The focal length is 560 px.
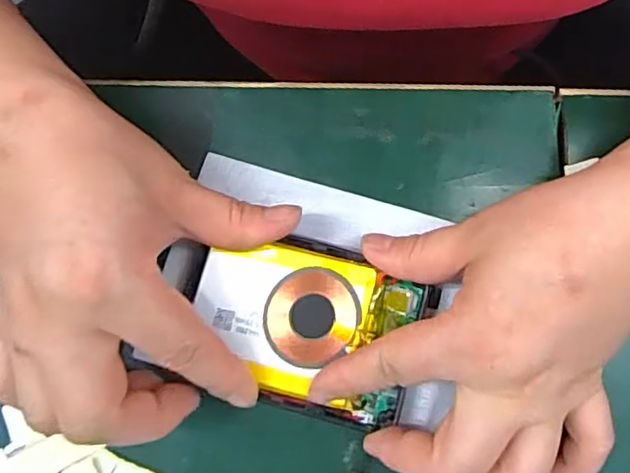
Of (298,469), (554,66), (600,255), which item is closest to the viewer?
(600,255)

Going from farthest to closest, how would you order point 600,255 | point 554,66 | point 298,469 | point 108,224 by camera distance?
point 554,66
point 298,469
point 108,224
point 600,255

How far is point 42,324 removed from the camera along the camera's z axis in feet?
0.730

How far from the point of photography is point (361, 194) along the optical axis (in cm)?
27.8

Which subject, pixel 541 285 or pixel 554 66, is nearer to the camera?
pixel 541 285

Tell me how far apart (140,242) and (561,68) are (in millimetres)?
310

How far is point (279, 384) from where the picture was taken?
26.3 centimetres

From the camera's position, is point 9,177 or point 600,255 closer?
point 600,255

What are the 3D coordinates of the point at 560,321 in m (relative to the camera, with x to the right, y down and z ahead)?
(0.088, 0.030, 0.198)

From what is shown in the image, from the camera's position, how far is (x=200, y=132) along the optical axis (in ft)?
0.954

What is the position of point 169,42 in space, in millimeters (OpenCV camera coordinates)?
(-133, -181, 523)

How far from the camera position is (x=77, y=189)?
8.48 inches

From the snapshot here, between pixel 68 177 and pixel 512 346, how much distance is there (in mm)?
169

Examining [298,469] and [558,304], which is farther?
[298,469]

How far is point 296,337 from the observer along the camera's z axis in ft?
0.855

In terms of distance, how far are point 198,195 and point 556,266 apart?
14.5 cm

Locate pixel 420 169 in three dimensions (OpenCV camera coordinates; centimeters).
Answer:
(5.3, -3.4, 27.5)

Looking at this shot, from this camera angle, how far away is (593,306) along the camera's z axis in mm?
199

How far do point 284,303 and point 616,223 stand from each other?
0.142 meters

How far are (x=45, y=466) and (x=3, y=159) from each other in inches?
5.43

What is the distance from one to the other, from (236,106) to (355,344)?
0.131 metres

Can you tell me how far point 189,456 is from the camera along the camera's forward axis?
281 millimetres

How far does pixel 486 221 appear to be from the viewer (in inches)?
8.82
